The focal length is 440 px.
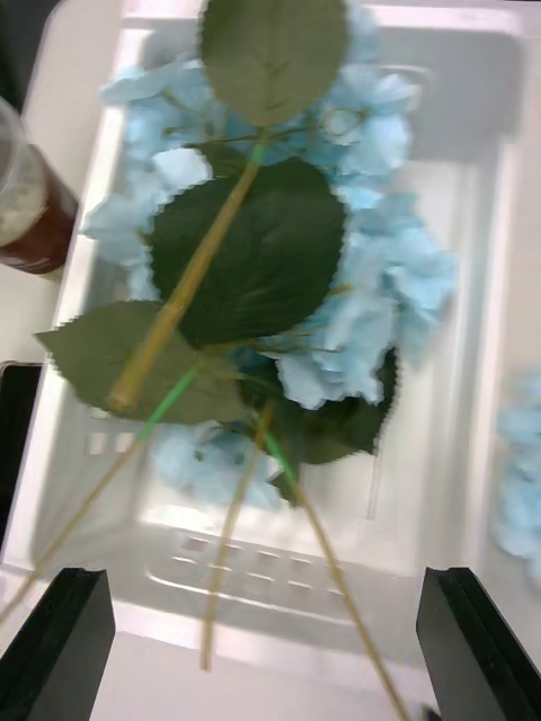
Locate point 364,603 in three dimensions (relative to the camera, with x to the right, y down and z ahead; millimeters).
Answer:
(56, 142, 257)

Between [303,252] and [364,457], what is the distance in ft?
0.610

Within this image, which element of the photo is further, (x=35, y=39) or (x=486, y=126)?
(x=35, y=39)

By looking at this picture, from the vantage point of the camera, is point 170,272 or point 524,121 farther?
point 524,121

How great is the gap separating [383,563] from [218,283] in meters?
0.237

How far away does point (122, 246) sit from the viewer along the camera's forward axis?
259 mm

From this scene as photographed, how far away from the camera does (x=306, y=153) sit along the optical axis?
10.79 inches

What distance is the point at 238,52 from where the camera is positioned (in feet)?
0.623

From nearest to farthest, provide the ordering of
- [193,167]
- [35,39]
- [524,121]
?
[193,167], [524,121], [35,39]

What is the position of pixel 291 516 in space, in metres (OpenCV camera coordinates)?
(0.017, 0.115, 0.326)

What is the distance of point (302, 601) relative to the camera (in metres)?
0.250

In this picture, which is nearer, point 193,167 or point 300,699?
point 193,167

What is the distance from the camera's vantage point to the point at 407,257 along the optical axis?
0.289m

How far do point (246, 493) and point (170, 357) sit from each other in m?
0.146

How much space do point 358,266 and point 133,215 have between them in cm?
13.0

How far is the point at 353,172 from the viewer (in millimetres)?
278

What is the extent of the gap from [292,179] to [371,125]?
10.5cm

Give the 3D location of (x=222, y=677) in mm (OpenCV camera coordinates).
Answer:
(-34, 237, 326)

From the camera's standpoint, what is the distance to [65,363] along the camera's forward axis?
221 mm

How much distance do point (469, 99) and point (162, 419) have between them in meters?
0.290

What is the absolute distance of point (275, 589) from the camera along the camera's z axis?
259 millimetres

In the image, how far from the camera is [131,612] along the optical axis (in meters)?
0.220

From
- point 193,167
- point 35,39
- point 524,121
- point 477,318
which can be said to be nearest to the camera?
point 193,167
